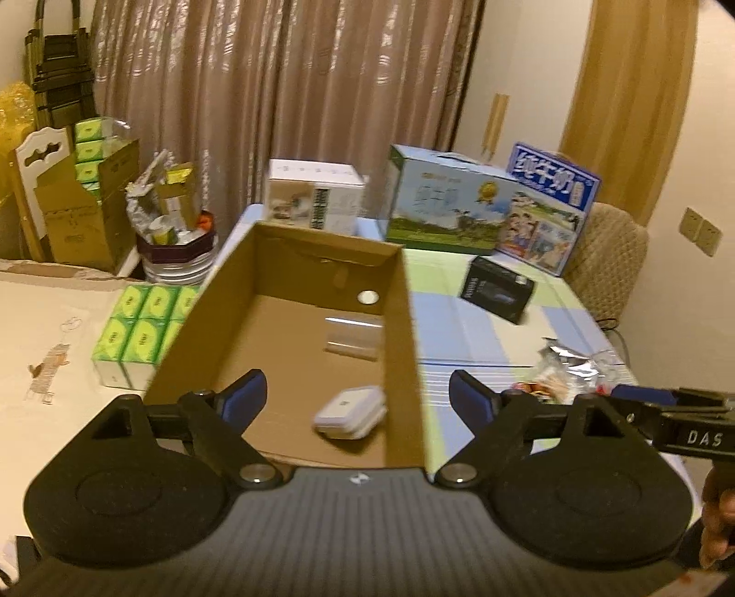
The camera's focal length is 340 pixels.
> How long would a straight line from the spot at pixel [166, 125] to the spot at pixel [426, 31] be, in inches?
49.8 in
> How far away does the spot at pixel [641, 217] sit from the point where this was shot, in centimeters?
84.0 cm
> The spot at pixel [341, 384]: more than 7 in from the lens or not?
yes
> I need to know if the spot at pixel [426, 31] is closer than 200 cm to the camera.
yes
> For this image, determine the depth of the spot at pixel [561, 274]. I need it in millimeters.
756 mm
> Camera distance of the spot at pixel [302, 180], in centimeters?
60.5 cm
